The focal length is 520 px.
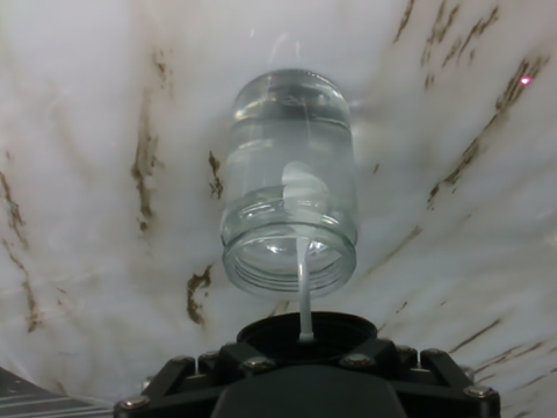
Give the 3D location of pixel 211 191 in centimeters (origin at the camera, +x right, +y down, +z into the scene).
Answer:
(-4.4, -1.2, 34.9)

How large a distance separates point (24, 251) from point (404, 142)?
293 mm

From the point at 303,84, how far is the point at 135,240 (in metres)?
0.195

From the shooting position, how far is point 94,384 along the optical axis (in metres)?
0.623

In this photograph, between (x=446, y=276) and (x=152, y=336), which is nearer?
(x=446, y=276)

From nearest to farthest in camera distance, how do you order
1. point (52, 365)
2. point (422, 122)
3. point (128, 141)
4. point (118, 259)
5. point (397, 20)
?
1. point (397, 20)
2. point (422, 122)
3. point (128, 141)
4. point (118, 259)
5. point (52, 365)

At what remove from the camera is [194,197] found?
35.5cm

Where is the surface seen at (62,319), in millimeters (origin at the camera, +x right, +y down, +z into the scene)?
(-197, 101, 498)

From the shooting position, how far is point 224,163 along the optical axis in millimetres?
327

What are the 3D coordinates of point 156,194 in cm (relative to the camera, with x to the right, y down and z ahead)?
(-8.0, -1.0, 35.3)

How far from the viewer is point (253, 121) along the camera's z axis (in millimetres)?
264

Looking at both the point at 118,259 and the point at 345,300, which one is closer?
the point at 118,259

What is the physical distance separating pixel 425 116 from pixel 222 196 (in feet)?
0.467

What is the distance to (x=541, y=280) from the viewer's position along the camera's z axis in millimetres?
426

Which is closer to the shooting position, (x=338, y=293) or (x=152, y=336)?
(x=338, y=293)

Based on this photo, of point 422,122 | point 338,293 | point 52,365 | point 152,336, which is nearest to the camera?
point 422,122

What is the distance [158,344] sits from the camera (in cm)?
53.8

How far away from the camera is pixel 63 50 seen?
26.6cm

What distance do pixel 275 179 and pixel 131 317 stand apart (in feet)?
1.039

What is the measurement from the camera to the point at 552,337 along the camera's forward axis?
1.681 feet

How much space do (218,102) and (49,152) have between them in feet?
0.369

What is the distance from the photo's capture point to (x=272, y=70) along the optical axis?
26.9 centimetres

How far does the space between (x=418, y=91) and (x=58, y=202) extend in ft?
0.801
